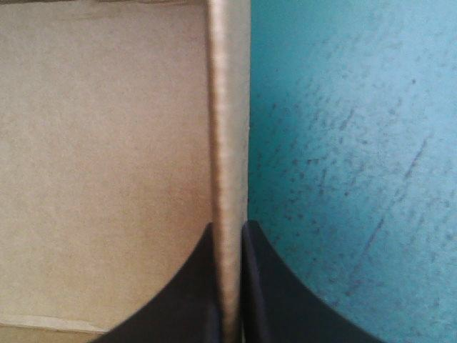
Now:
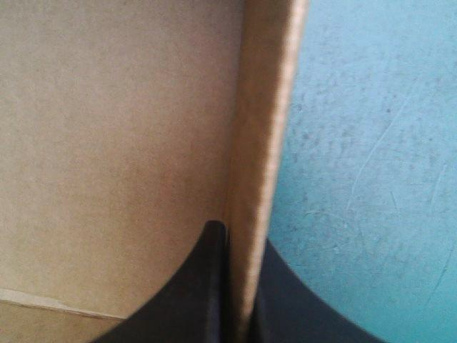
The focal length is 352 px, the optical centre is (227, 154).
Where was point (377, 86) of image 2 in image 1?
out of view
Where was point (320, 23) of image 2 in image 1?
out of view
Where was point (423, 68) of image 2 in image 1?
out of view
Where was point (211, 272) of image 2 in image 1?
on the gripper
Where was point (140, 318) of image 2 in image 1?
on the gripper
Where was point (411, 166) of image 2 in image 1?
out of view
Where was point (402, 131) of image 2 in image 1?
out of view
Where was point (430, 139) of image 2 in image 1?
out of view
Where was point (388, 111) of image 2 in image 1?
out of view
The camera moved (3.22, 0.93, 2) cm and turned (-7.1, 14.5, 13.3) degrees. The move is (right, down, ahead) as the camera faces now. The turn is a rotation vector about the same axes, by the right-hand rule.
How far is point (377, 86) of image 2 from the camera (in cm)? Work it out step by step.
Match in image 1: out of view, so can't triangulate
Depth ≈ 21.5 cm
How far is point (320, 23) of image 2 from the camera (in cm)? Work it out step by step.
Match in image 1: out of view, so can't triangulate
Depth ≈ 21.4 cm
